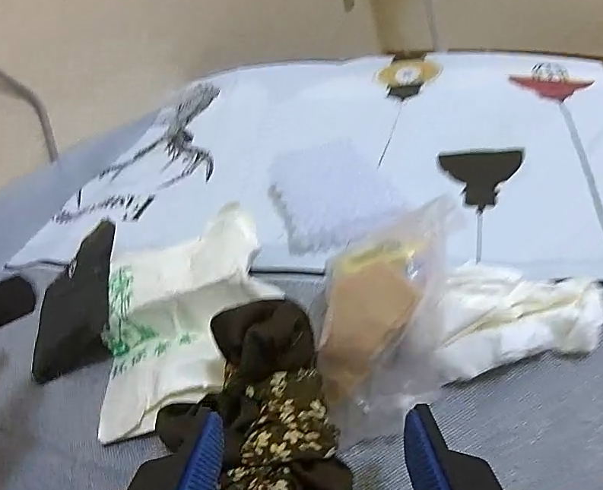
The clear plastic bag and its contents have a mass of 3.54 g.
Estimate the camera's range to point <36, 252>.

33.9 cm.

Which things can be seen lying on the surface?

Dark floral cloth, clear plastic bag, white packet with green print, black packet, crumpled white item, pale fuzzy square

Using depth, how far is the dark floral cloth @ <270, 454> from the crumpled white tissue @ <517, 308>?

10.2 cm.

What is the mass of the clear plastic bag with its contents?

The clear plastic bag and its contents have a mass of 3.54 g.

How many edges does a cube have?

12 edges

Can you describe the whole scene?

A gripper with blue-lined fingers reaches over a grey-blue fabric surface holding a dark floral cloth, a clear plastic bag with something tan inside, white crumpled items and a black packet. Behind them is a white printed area with dark, yellow and red designs, and a pale fuzzy square lies on it. A beige surface fills the background.

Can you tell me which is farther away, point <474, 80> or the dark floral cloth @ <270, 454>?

Point <474, 80>.

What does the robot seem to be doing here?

It seems to be reaching with its gripper to pick up one of the small items spread out on the fabric.

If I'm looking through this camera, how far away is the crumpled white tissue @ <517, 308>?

15.8 cm.

